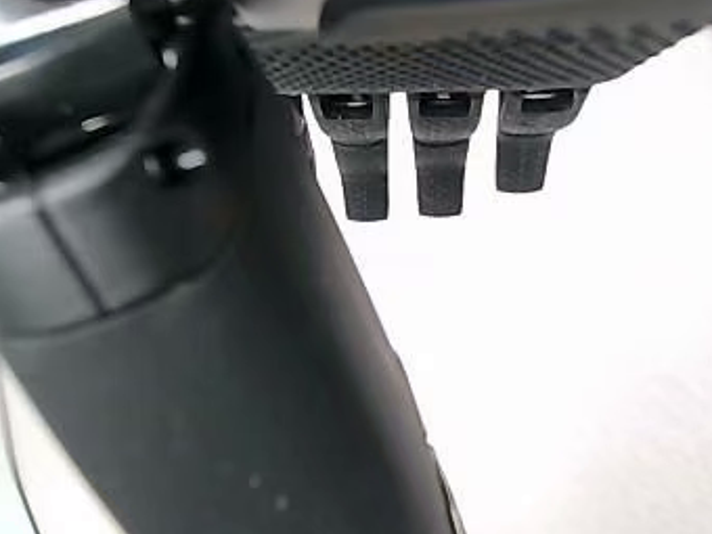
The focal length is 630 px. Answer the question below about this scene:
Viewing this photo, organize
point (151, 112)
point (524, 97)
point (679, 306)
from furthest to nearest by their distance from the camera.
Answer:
point (679, 306)
point (524, 97)
point (151, 112)

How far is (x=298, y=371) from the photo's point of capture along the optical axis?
78 mm

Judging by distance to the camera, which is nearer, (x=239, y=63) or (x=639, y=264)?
(x=239, y=63)

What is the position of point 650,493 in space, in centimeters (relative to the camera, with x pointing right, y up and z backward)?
(28.4, -21.7, -60.1)

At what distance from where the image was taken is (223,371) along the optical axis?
2.82 inches

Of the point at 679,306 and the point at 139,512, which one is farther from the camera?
the point at 679,306

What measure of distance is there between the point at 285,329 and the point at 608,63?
0.169ft

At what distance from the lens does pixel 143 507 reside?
0.260ft

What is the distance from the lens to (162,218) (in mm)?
62

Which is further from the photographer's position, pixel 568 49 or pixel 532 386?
pixel 532 386

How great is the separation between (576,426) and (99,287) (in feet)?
2.147

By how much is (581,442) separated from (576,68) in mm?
628

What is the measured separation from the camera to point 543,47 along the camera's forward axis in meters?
0.075

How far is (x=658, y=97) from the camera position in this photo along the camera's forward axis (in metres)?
0.630

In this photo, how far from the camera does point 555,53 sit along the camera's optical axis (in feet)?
0.251

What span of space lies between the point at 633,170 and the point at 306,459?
637 mm

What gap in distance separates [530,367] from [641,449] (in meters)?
0.131

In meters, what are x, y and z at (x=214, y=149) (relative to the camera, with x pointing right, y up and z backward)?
(-0.014, 0.012, -0.065)

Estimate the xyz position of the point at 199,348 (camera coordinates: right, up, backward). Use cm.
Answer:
(-1.7, -0.9, -6.9)

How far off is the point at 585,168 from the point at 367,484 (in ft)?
2.088

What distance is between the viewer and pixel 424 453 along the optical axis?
0.340ft

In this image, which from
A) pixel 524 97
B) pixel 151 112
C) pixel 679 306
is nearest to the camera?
pixel 151 112

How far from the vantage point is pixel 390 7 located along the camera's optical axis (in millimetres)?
61
